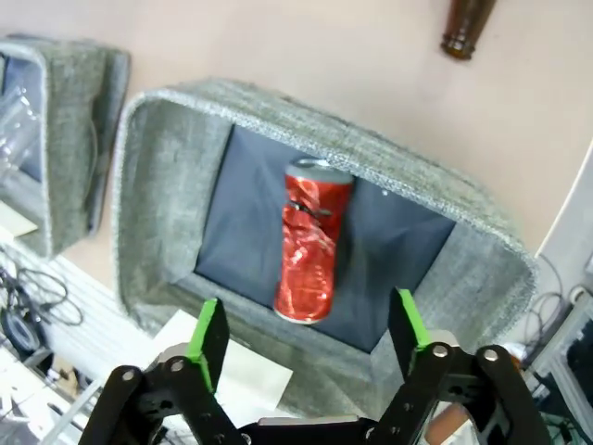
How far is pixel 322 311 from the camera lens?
0.271 meters

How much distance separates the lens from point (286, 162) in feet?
0.902

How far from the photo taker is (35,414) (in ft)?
2.117

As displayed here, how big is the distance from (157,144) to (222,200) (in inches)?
3.28

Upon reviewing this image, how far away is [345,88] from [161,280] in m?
0.259

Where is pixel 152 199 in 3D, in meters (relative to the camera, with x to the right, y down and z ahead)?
(-0.123, -0.026, 0.272)

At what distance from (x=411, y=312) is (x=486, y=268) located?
0.469 feet

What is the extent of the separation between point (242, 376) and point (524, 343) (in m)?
1.324

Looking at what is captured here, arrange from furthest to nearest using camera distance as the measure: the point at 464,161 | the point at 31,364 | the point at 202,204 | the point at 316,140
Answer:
1. the point at 31,364
2. the point at 202,204
3. the point at 464,161
4. the point at 316,140

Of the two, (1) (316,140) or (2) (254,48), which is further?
(2) (254,48)

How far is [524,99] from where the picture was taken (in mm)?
217

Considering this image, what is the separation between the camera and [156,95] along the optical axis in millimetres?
176

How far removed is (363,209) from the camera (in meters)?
0.274

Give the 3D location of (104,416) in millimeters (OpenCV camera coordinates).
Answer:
(-54, 52, 73)

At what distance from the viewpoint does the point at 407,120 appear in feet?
0.814

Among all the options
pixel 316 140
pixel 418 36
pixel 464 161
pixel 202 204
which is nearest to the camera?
pixel 316 140

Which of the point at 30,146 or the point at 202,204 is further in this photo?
the point at 30,146

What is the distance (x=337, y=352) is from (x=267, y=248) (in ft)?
0.417

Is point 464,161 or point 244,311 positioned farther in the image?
point 244,311

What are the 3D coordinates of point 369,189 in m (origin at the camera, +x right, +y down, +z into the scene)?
(0.059, -0.032, 0.267)

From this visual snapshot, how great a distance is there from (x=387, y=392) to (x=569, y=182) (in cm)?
26.1

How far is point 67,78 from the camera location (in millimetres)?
213

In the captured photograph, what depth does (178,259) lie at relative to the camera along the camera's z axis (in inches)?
12.84
